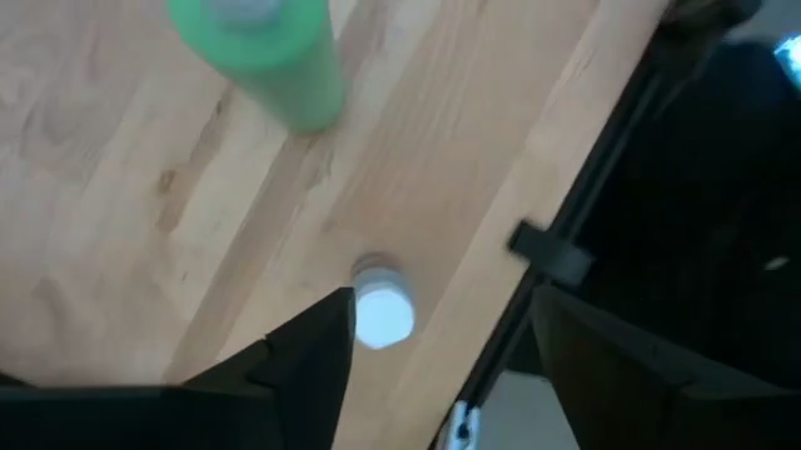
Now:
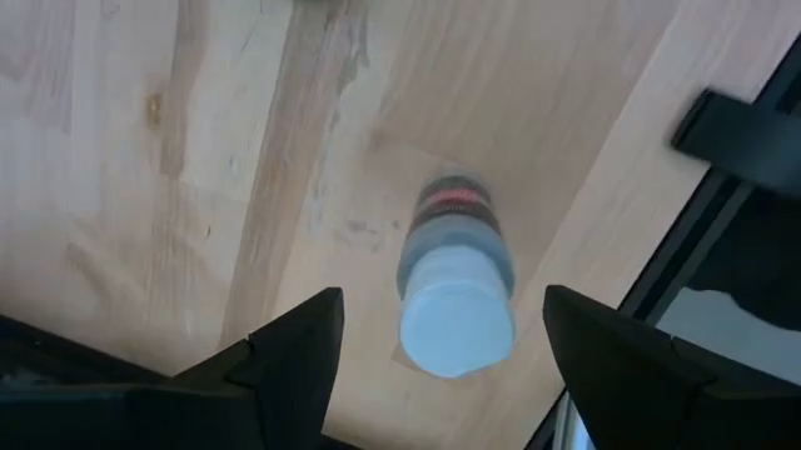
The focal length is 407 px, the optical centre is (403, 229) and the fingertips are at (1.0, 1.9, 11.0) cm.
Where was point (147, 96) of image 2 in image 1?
[164, 171]
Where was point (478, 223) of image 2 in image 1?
[397, 274]
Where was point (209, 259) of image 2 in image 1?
[177, 300]
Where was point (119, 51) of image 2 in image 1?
[152, 138]
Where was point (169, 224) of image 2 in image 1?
[149, 269]
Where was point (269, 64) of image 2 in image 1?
[264, 164]
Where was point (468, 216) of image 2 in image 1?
[391, 267]
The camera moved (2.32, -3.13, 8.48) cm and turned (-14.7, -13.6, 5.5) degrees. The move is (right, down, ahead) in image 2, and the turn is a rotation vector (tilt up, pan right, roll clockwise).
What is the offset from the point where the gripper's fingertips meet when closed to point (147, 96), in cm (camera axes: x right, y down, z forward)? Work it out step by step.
Same point in image 1: (164, 171)
Lens distortion: small
Without the rotation = (164, 171) rotated by (14.7, 13.6, -5.5) degrees = (261, 89)
Shift in x = 261 - 147 = 114 px
Pixels from centre = 261 - 403 = -142 px
Depth = (focal length * move right - pixels from centre * move ahead) / shift = (407 * 2.32 - (-142) * 8.48) / 114 = (944.24 - (-1204.16)) / 114 = 2148.4 / 114 = 18.8 cm
Right of the camera: about -12.0 cm
Down from the camera: about -6.2 cm
Offset = (right, down, depth) - fingertips = (-12.0, -6.2, 18.8) - (1.0, 1.9, 11.0) = (-13.0, -8.1, 7.8) cm
If I closed now, would that point be between the fingertips? no
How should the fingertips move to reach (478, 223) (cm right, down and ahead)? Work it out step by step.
Same point in image 1: (397, 274)
Lens distortion: small
Without the rotation = (397, 274) rotated by (14.7, 13.6, -5.5) degrees = (495, 164)
Shift in y = 164 - 223 = -59 px
Pixels from centre = 164 - 229 = -65 px
Depth = (focal length * move down - pixels from centre * move ahead) / shift = (407 * (-3.13) - (-65) * 8.48) / (-59) = (-1273.91 - (-551.2)) / (-59) = -722.71 / (-59) = 12.2 cm
Right of the camera = (x - centre x) * depth / focal length = (478 - 403) * 12.2 / 407 = 2.2 cm
Down from the camera = (y - centre y) * depth / focal length = (223 - 229) * 12.2 / 407 = -0.2 cm
Offset = (right, down, depth) - fingertips = (2.2, -0.2, 12.2) - (1.0, 1.9, 11.0) = (1.2, -2.1, 1.2) cm
If I closed now, would that point be between the fingertips? no
